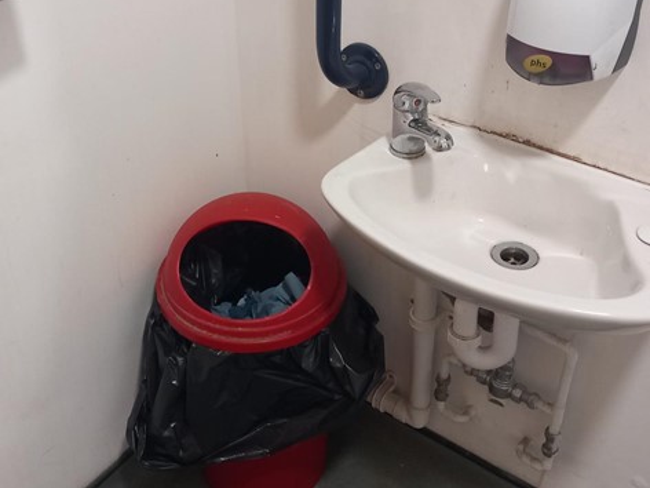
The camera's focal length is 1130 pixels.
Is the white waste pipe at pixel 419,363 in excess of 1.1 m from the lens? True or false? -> True.
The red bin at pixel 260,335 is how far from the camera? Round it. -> 1.8 m.
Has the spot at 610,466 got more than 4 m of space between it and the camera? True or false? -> False.
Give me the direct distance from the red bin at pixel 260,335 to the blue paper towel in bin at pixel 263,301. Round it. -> 0.2 m.
